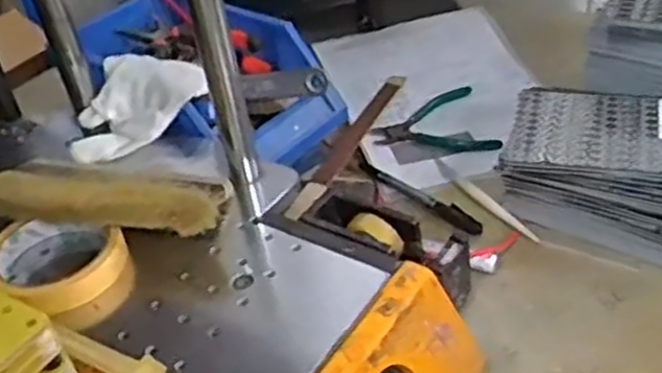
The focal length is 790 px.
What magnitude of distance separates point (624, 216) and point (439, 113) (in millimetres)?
248

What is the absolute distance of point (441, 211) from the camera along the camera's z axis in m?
0.690

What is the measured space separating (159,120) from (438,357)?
0.311m

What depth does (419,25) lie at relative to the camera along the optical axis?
2.958ft

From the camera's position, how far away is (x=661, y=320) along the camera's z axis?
0.585m

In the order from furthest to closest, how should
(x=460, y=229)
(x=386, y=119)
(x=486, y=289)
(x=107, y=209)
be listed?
(x=386, y=119) → (x=460, y=229) → (x=486, y=289) → (x=107, y=209)

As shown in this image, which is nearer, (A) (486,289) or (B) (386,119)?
(A) (486,289)

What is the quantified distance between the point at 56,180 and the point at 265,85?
21.5 centimetres

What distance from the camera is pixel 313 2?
0.985 m

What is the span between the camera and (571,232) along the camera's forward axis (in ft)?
2.131

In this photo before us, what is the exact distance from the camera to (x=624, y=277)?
61.7cm

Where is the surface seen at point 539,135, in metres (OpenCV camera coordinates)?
(0.174, -0.043, 0.652)

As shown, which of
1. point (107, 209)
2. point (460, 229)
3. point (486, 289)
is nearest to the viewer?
point (107, 209)

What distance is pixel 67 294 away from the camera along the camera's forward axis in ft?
1.765

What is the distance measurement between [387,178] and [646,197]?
227 mm

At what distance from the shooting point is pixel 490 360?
0.567 meters

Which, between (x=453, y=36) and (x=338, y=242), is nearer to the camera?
(x=338, y=242)

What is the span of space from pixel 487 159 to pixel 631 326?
0.202 m

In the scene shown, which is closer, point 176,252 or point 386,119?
point 176,252

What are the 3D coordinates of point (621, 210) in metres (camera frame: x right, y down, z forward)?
(0.233, 0.019, 0.621)

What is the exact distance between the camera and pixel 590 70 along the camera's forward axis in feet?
2.476

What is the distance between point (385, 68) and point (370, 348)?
440 millimetres

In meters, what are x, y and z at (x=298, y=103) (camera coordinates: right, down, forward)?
(-0.031, -0.078, 0.753)
